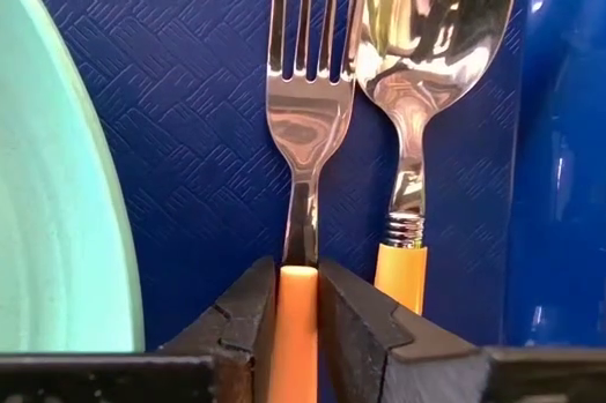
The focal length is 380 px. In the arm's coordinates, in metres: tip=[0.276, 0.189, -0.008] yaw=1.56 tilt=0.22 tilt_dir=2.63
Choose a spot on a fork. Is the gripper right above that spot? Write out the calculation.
Fork: pixel (309, 103)
Where the gripper would land: (296, 273)
Error right in the image: about 0.002 m
Error up in the image: about 0.048 m
Image right, in the arm's axes = (cos(yaw), sin(yaw)) = (cos(1.56), sin(1.56)) = (0.011, 1.000)
Image up, in the arm's axes = (-sin(yaw), cos(yaw)) = (-1.000, 0.011)
Move = error right * image right + error up * image up = 0.002 * (0.011, 1.000) + 0.048 * (-1.000, 0.011) = (-0.048, 0.003) m
New position = tip + move = (0.276, 0.189) + (-0.048, 0.003) = (0.228, 0.192) m
Distance to move = sqrt((-0.048)^2 + 0.003^2) = 0.048 m
Lined up (within 0.02 m)? 0.048 >= 0.02, so no
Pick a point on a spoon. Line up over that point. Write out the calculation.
Spoon: pixel (430, 39)
Where the gripper would land: (296, 273)
Error right in the image: about 0.033 m
Error up in the image: about 0.064 m
Image right, in the arm's axes = (cos(yaw), sin(yaw)) = (cos(1.56), sin(1.56)) = (0.011, 1.000)
Image up, in the arm's axes = (-sin(yaw), cos(yaw)) = (-1.000, 0.011)
Move = error right * image right + error up * image up = 0.033 * (0.011, 1.000) + 0.064 * (-1.000, 0.011) = (-0.064, 0.034) m
New position = tip + move = (0.276, 0.189) + (-0.064, 0.034) = (0.212, 0.223) m
Distance to move = sqrt((-0.064)^2 + 0.034^2) = 0.072 m
Lined up before the move (within 0.02 m)? 0.072 >= 0.02, so no
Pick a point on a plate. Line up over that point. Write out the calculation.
Plate: pixel (12, 275)
Where the gripper would land: (296, 273)
Error right in the image: about -0.074 m
Error up in the image: about 0.004 m
Image right, in the arm's axes = (cos(yaw), sin(yaw)) = (cos(1.56), sin(1.56)) = (0.011, 1.000)
Image up, in the arm's axes = (-sin(yaw), cos(yaw)) = (-1.000, 0.011)
Move = error right * image right + error up * image up = -0.074 * (0.011, 1.000) + 0.004 * (-1.000, 0.011) = (-0.005, -0.074) m
New position = tip + move = (0.276, 0.189) + (-0.005, -0.074) = (0.271, 0.115) m
Distance to move = sqrt((-0.005)^2 + (-0.074)^2) = 0.074 m
Lined up before the move (within 0.02 m)? 0.074 >= 0.02, so no
